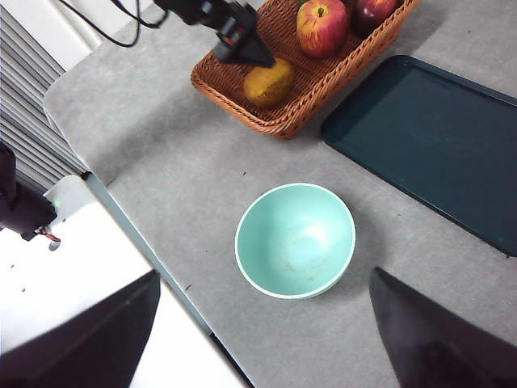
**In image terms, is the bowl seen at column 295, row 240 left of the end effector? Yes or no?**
No.

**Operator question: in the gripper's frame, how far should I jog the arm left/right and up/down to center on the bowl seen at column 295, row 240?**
3.4 centimetres right; 12.6 centimetres down.

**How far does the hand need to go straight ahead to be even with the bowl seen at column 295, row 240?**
25.9 centimetres.

